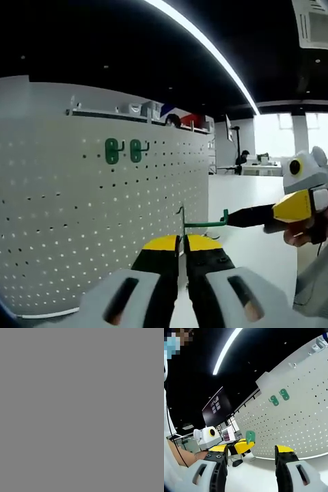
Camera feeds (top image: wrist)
<question>In terms of distance from the camera, does the white pegboard at (61, 205) exceed the white worktop at (253, 246)? Answer yes or no.</question>
<answer>no</answer>
<question>Which one is less deep in the scene, the point at (236, 215) or the point at (204, 124)?</question>
<answer>the point at (236, 215)</answer>
<question>What is the Euclidean distance between the white worktop at (253, 246) and the white pegboard at (61, 205)? A rough figure will do.</question>
<answer>0.52 m</answer>
<question>delta depth the point at (185, 266) vs the point at (121, 250)? A rough figure will do.</question>
<answer>0.08 m</answer>
<question>I want to know how far the point at (250, 122) is from the camera. A rough figure will do.</question>
<answer>4.67 m</answer>
